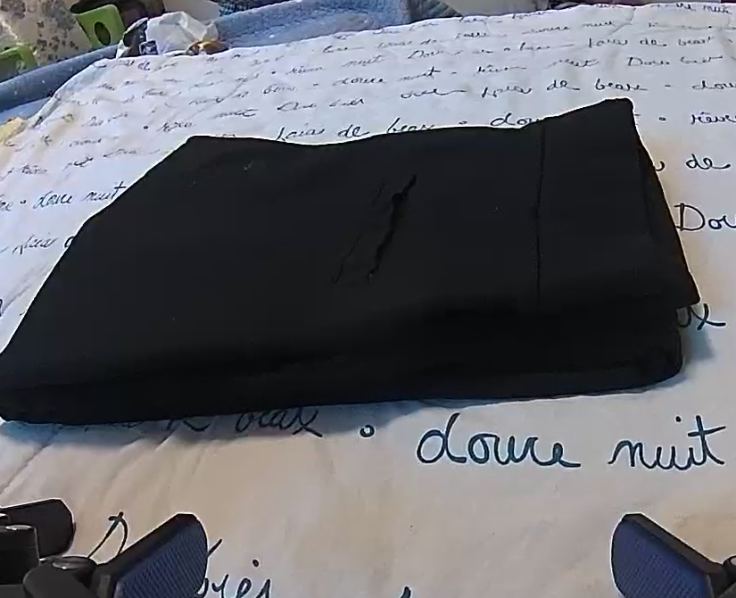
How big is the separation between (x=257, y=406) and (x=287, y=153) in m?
0.176

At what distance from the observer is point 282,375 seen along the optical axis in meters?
0.215

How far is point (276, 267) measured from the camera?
25.1 cm

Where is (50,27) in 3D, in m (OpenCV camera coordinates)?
(-1.162, -1.015, 2.114)

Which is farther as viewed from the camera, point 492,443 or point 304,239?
point 304,239

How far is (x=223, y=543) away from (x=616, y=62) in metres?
0.452

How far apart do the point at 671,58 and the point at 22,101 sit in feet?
4.279

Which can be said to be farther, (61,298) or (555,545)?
(61,298)

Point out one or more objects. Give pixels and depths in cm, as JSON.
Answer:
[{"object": "pants", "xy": [365, 269], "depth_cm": 23.9}]

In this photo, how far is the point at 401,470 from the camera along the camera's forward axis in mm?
192

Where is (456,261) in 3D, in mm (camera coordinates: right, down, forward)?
(30, -13, 227)

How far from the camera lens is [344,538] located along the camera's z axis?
176mm

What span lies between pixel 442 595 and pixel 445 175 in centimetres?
18.5

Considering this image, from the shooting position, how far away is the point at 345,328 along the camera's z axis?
209 mm

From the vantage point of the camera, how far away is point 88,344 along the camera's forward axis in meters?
0.234

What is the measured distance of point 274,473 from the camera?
7.98 inches

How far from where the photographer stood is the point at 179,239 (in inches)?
11.40

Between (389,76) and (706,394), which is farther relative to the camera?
(389,76)
